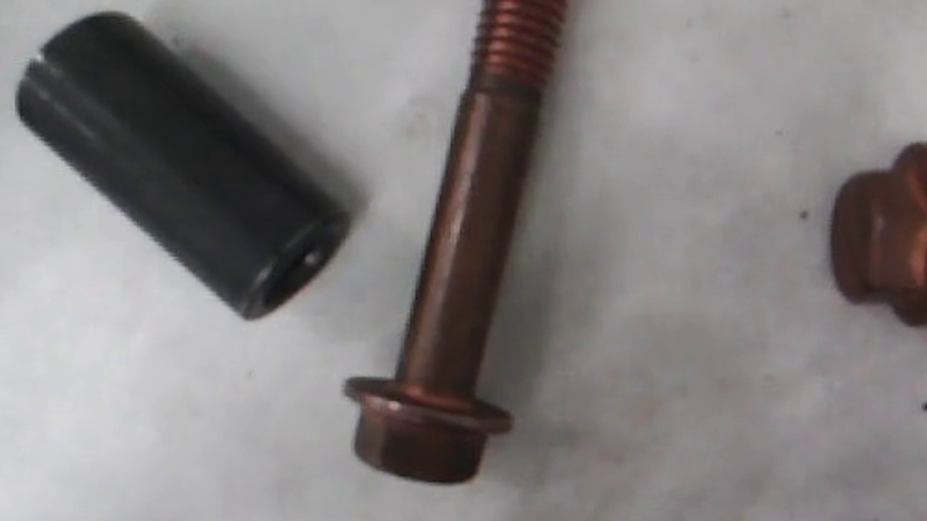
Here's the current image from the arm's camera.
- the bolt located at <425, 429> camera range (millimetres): 104
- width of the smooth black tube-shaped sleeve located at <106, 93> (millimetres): 17
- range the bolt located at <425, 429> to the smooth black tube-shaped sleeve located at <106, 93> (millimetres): 50
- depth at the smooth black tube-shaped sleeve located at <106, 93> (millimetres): 100
